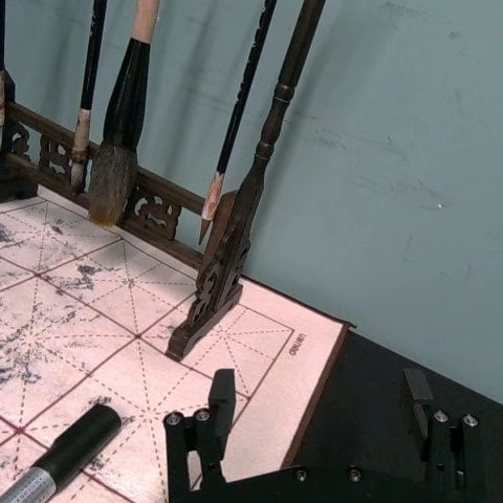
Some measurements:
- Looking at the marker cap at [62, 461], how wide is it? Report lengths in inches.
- 0.8in
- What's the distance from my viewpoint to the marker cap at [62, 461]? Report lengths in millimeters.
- 206mm
